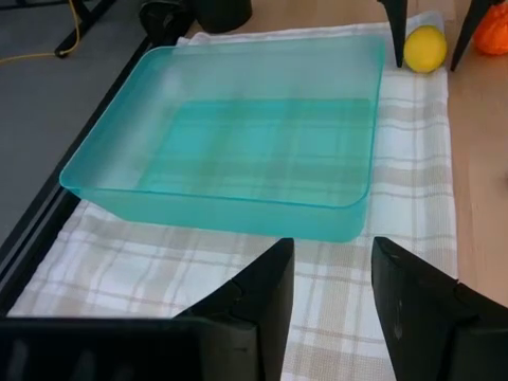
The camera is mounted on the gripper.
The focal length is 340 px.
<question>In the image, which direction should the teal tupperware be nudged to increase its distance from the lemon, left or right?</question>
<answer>left</answer>
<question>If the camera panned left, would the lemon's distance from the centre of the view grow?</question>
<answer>yes</answer>
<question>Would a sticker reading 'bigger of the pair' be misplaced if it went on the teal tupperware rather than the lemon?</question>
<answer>no</answer>
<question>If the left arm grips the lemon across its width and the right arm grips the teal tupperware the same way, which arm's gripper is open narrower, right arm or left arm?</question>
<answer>left arm</answer>
